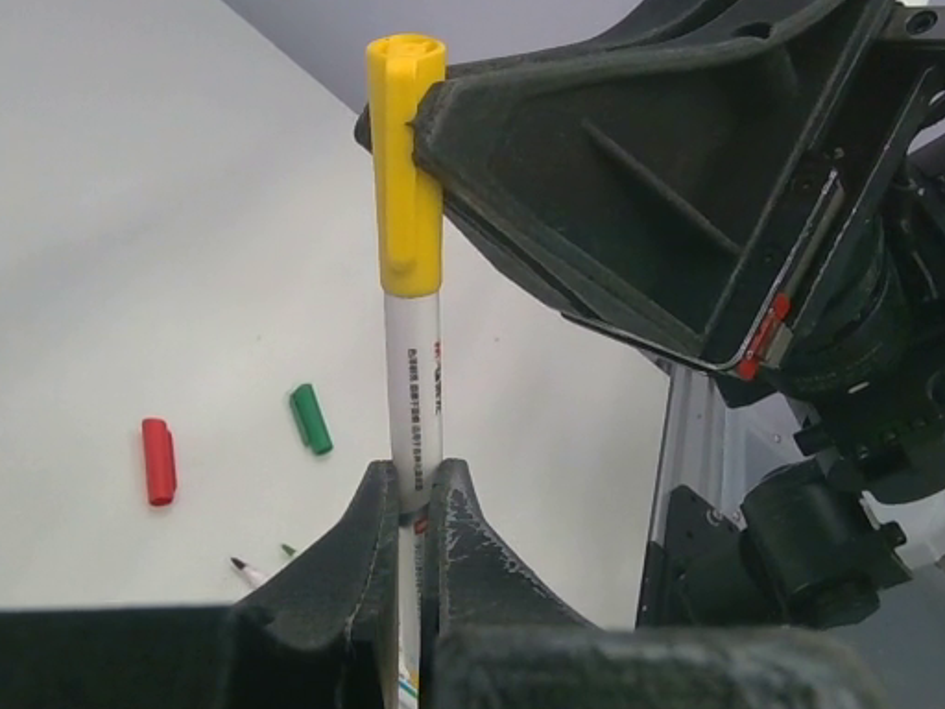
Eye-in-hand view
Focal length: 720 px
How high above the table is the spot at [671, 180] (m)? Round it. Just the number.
0.27
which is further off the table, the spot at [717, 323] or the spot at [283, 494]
spot at [717, 323]
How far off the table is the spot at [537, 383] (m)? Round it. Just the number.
0.00
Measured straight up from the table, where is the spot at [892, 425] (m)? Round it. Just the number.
0.23
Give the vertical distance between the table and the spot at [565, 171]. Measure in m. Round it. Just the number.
0.27
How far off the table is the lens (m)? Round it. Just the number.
0.31
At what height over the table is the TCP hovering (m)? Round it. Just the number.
0.20
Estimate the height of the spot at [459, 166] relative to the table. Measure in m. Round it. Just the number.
0.26
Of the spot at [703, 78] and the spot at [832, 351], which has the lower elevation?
spot at [832, 351]
